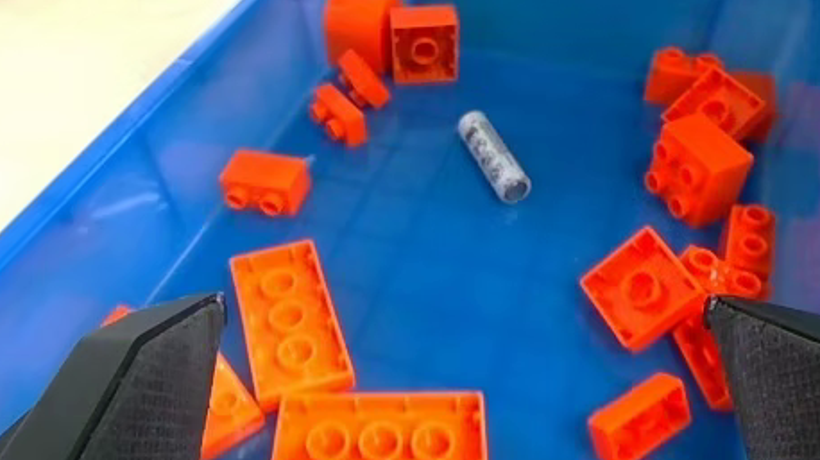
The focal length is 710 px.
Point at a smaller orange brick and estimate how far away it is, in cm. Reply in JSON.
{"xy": [636, 423], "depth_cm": 20.4}
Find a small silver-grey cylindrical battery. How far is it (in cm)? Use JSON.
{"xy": [480, 136], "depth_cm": 28.8}
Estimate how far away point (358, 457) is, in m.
0.200
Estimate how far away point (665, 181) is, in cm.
26.7
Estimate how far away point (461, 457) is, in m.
0.199
